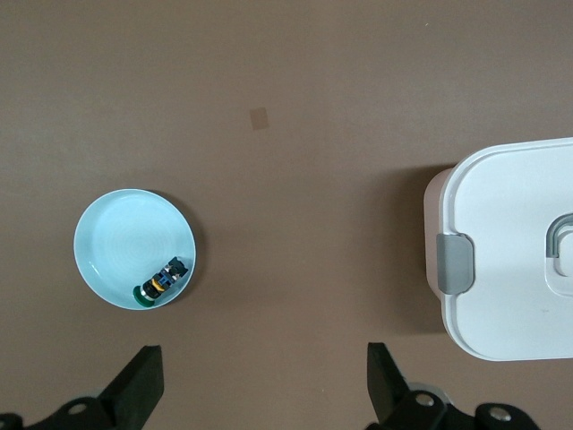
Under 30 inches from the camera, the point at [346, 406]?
Yes
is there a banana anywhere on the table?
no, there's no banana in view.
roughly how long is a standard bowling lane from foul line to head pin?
about 60 feet
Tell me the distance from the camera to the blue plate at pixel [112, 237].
About 21.0 inches
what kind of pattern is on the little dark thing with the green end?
it has bands of different colors, including black, yellow and blue.
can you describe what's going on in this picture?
it's a view looking down at a plain brown surface with a light blue dish on the left holding a small multicolored object. a white-lidded container with a gray latch sits on the right, partly out of frame. two black gripper fingers poke in from the bottom.
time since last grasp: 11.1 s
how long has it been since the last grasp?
it's been 11.1 seconds since the last grasp.
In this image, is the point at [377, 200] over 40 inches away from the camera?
No
